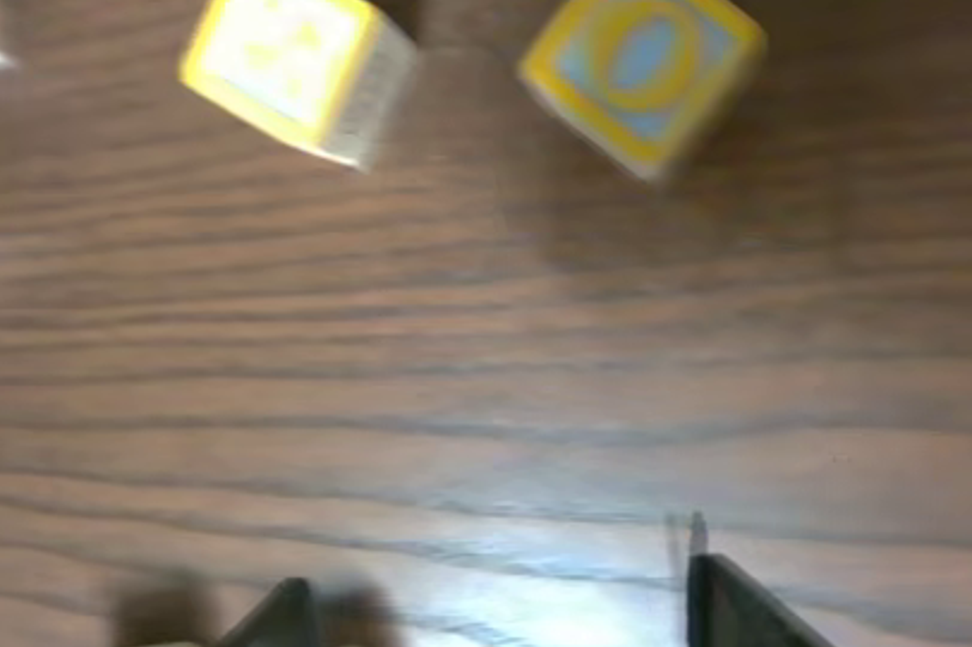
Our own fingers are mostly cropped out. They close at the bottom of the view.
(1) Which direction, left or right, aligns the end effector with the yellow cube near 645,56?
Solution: Hmm, right.
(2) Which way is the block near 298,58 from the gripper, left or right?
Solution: It's left for the block near 298,58.
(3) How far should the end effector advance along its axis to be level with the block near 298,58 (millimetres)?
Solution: About 84 mm.
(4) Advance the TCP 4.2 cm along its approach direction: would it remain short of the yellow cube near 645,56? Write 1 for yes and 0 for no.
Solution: 1
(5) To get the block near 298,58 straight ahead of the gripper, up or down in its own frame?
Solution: Shift up.
